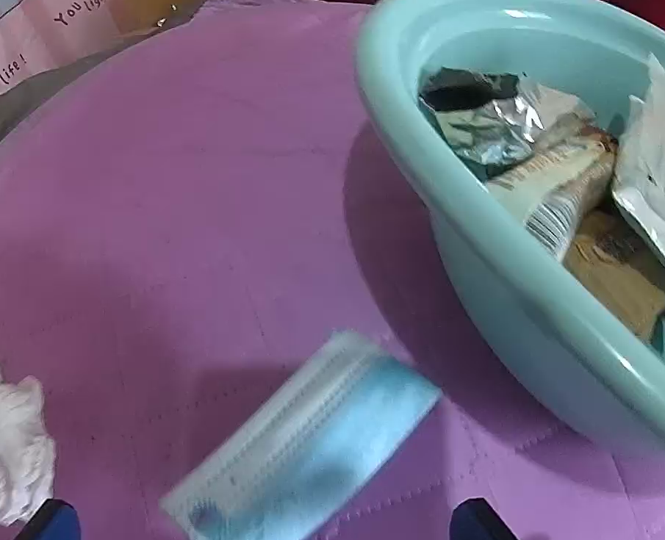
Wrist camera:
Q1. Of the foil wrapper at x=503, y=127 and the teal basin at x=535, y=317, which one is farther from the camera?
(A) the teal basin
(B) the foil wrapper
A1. B

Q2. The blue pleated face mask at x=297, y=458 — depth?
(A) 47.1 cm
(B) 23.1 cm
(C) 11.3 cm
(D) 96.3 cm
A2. C

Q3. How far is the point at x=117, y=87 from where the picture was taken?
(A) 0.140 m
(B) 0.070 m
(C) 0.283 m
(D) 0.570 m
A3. C

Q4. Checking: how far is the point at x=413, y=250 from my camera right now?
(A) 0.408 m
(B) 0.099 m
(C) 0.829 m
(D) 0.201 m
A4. D

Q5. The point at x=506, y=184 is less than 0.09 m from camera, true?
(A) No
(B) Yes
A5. A

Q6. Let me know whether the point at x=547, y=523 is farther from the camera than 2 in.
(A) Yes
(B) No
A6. A

